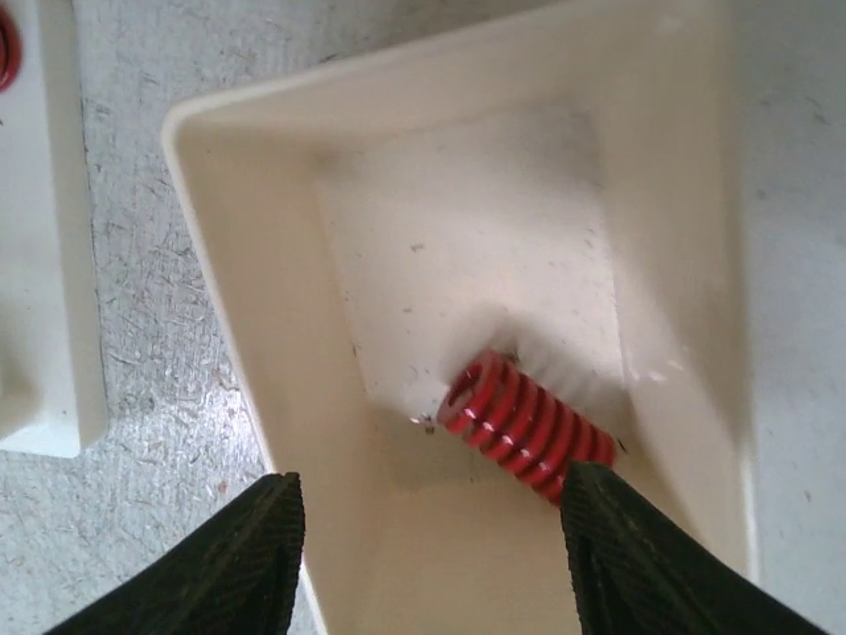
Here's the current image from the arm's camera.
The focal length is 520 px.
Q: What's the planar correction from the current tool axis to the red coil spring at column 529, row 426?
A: right 0.032 m and down 0.028 m
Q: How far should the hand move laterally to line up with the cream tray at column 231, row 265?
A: left 0.045 m
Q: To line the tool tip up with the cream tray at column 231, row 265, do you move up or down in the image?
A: up
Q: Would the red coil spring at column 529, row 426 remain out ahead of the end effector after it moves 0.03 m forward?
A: yes
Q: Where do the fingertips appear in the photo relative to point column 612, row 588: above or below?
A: above
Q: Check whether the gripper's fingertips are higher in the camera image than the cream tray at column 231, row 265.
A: no
